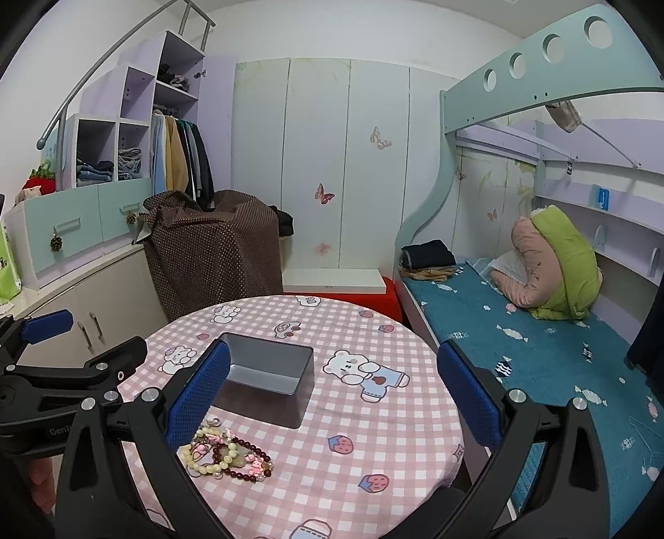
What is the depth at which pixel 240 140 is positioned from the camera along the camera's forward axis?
145.6 centimetres

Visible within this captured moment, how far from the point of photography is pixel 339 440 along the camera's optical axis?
0.850ft

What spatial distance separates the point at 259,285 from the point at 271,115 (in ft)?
3.60

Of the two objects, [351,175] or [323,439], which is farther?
[351,175]

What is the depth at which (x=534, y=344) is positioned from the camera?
2.643ft

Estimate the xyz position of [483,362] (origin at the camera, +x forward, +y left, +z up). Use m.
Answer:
(0.763, -0.545, -0.332)

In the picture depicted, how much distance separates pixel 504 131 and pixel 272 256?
1446 mm

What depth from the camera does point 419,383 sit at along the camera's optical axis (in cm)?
34.9

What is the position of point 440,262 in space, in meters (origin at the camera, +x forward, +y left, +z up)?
(1.430, -0.645, 0.042)

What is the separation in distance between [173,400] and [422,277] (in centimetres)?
148.2

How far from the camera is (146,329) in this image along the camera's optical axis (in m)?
0.91

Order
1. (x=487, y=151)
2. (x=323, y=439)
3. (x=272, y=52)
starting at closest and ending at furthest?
1. (x=323, y=439)
2. (x=272, y=52)
3. (x=487, y=151)

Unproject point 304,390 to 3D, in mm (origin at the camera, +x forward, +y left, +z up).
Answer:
(290, 34, -149)

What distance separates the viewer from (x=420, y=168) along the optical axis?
1.50 meters

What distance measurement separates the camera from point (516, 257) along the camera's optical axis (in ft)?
4.01

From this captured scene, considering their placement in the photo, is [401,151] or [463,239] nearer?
[401,151]

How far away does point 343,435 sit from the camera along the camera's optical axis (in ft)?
0.88

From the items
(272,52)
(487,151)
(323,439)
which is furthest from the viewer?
(487,151)

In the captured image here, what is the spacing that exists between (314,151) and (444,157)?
84.2 centimetres

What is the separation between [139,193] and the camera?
0.91m

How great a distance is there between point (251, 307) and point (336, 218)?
1.16m

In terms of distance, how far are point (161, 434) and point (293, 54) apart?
1910 mm
